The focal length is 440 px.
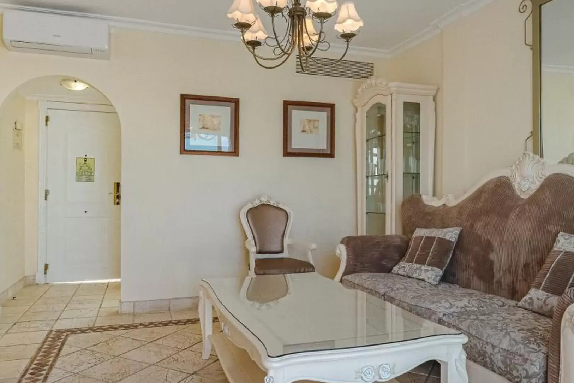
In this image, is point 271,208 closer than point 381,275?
No

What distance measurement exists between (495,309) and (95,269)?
4246 millimetres

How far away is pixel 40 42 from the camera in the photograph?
3.26m

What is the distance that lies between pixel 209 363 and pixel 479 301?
1.58m

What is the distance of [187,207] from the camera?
3916mm

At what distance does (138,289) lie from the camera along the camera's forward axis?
374 cm

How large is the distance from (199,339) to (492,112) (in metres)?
2.68

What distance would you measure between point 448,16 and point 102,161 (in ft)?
12.7

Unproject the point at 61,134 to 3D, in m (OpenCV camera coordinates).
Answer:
(-2.57, -0.64, 4.78)

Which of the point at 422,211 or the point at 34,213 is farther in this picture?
the point at 34,213

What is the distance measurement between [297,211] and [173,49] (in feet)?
6.27

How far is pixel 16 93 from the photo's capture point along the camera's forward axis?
4.18 meters

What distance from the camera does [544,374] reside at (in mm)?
1822

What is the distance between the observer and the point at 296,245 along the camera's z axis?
4101mm

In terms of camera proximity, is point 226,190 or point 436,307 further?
point 226,190

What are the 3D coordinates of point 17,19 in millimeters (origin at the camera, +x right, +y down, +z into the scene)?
(-2092, -1324, 3204)

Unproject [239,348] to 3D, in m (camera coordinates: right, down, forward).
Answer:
(-0.26, 0.84, 2.35)

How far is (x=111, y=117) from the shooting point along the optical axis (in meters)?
4.98

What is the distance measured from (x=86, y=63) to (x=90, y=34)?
11.8 inches

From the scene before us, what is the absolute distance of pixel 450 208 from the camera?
3.40 metres

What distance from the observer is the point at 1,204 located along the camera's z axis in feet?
12.4

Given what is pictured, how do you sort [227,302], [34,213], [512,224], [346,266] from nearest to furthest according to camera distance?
[227,302] < [512,224] < [346,266] < [34,213]

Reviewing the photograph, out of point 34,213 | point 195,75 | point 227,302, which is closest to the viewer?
point 227,302
